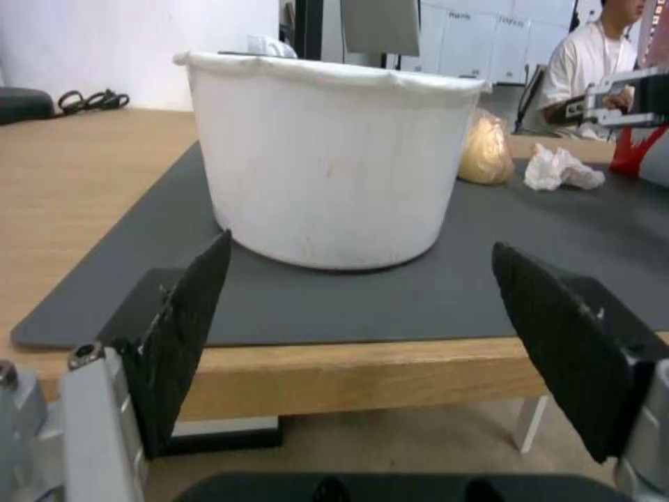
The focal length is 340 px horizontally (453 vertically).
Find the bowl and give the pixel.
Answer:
[328, 153]

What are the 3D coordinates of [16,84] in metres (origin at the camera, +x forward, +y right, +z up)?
(0.691, -0.658, 0.261)

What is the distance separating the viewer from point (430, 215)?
0.237 m

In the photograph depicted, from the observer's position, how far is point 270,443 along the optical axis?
108.5 centimetres

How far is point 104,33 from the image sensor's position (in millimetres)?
692

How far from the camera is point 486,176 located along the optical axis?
1.370 ft

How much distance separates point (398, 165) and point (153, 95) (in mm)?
719

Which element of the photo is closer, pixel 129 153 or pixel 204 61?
pixel 204 61

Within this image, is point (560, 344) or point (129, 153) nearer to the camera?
point (560, 344)

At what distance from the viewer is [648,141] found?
1.694 feet

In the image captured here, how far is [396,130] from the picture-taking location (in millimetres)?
191

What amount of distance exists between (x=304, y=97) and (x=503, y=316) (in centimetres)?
14.9

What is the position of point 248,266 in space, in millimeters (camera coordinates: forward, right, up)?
(226, -57, -7)

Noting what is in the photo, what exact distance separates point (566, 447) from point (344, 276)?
1316mm

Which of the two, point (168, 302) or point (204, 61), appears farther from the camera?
point (204, 61)

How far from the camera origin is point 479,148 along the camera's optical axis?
1.380ft

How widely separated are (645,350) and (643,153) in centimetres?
62.9

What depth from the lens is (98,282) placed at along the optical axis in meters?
0.193
